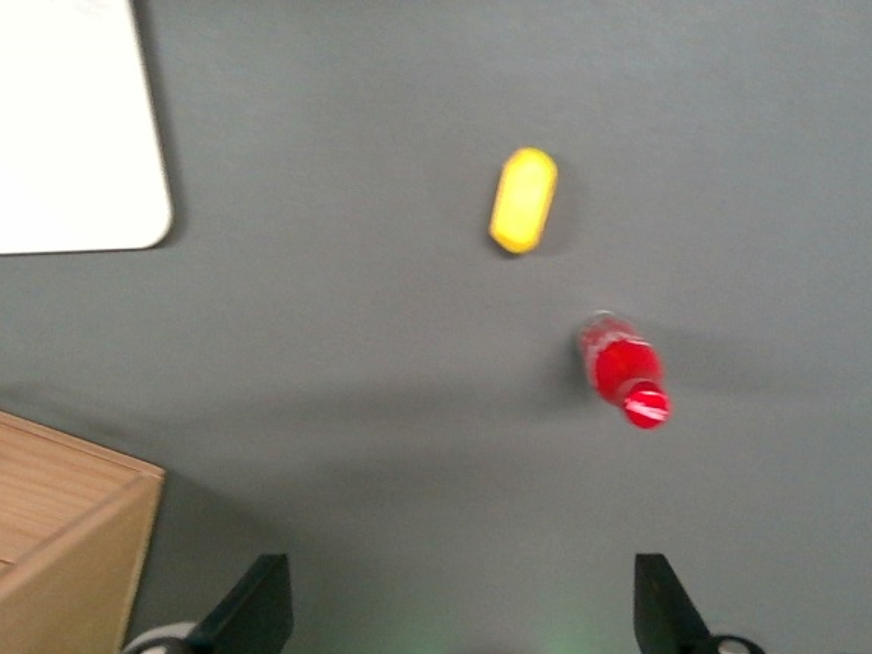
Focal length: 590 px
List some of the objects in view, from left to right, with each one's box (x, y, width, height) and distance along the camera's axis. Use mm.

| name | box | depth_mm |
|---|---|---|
| white rectangular board | [0, 0, 171, 255] | 496 |
| yellow capsule-shaped object | [490, 147, 68, 106] | 455 |
| red bottle | [579, 313, 91, 116] | 402 |

